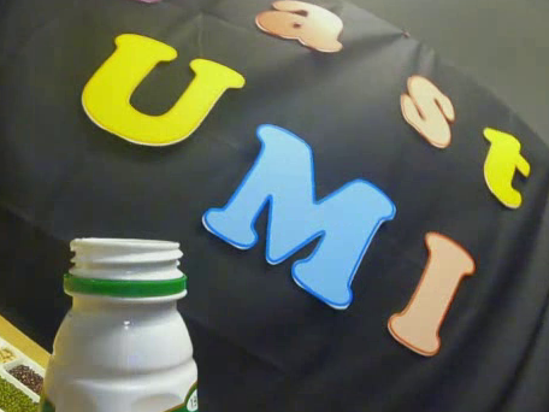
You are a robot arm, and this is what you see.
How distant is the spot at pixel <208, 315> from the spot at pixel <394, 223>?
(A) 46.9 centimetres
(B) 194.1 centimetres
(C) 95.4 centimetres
(A) 46.9 centimetres
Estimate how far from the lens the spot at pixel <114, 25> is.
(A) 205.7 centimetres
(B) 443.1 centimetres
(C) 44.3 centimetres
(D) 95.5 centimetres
(D) 95.5 centimetres
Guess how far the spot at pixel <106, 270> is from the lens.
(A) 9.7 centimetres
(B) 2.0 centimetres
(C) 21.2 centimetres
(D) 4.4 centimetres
(A) 9.7 centimetres
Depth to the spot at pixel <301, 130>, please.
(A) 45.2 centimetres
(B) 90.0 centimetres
(B) 90.0 centimetres
